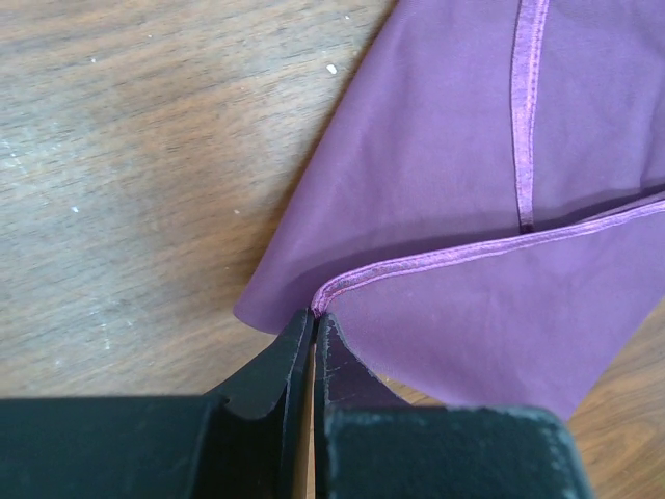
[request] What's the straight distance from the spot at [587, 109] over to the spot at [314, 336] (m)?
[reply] roughly 0.182 metres
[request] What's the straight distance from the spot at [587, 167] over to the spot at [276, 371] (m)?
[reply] roughly 0.202 metres
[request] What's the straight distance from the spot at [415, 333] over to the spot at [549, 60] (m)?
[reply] roughly 0.142 metres
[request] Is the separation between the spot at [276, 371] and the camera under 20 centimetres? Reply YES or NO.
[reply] YES
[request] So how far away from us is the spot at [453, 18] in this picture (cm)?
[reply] roughly 16.5 centimetres
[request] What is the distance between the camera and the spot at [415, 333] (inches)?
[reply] roughly 7.8 inches
